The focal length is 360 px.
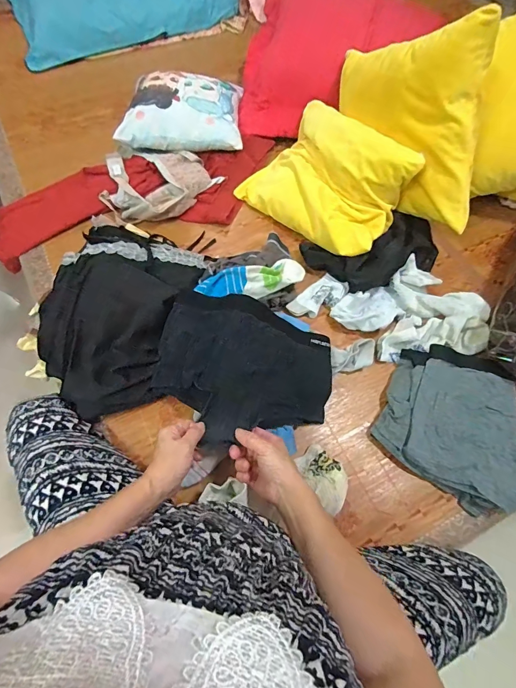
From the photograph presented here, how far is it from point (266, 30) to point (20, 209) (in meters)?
0.804

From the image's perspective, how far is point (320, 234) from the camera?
30.58 inches

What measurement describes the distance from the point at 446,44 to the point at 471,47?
4.0cm

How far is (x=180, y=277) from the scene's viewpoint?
71.7 centimetres

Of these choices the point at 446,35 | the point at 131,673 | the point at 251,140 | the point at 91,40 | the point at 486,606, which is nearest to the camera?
the point at 131,673

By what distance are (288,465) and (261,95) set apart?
2.995ft

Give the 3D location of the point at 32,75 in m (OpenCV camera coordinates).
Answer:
(-0.651, -0.774, 1.003)

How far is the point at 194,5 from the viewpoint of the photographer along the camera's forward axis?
1102 millimetres

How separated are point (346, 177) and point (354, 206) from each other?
6.2cm

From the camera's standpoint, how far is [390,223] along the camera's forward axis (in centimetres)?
79.1

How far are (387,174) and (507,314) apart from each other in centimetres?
34.6

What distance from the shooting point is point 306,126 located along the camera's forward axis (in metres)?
0.825

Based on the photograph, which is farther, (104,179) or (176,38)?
(176,38)

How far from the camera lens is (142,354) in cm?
63.4

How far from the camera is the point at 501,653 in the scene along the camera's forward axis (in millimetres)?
1198

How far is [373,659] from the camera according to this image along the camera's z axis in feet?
1.088

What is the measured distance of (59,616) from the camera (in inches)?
8.68

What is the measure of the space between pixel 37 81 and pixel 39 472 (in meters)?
1.104

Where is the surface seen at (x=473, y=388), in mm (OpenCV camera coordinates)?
(385, 78, 651)

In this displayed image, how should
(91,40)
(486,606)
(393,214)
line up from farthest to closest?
(91,40) → (393,214) → (486,606)

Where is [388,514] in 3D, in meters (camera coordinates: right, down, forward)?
(0.220, 0.288, 0.621)

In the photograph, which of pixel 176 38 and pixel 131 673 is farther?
pixel 176 38
